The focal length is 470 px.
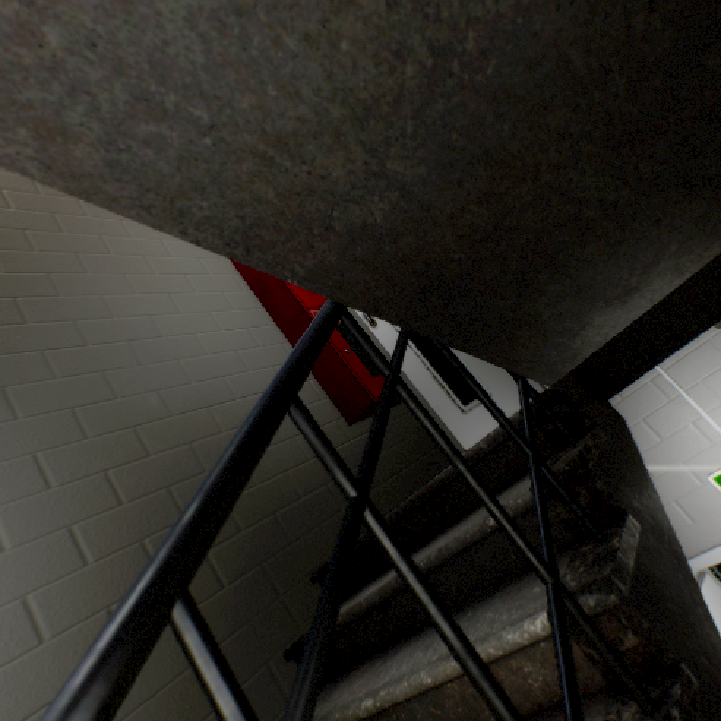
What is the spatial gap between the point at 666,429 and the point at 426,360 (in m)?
1.56

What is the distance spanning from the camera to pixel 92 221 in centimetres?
297

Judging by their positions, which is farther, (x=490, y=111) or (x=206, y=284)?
(x=206, y=284)

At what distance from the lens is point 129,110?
0.64 m

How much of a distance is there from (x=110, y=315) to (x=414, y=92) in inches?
92.8

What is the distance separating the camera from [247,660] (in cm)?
185

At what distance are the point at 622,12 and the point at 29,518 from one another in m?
2.20

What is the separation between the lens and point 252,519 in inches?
89.0

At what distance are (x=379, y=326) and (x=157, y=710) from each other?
6.69 ft

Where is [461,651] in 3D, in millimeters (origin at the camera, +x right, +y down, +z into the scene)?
(139, 395, 638)

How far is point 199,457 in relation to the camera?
2317 mm

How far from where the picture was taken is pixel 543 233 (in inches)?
37.2

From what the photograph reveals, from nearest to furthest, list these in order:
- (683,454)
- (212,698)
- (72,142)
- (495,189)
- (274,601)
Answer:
(212,698)
(72,142)
(495,189)
(274,601)
(683,454)

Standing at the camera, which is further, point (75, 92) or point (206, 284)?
point (206, 284)

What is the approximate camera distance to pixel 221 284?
3316 millimetres

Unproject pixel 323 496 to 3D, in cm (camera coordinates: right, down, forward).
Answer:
(-20, 75, 261)

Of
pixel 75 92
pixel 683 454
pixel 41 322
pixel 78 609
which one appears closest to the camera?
pixel 75 92

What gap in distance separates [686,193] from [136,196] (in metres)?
1.05

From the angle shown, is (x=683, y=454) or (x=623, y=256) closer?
(x=623, y=256)

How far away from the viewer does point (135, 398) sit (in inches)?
91.5

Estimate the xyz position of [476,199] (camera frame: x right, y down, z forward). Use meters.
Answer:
(0.21, -0.30, 0.85)

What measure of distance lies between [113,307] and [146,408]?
2.21ft

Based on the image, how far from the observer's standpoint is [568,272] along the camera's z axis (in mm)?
1045
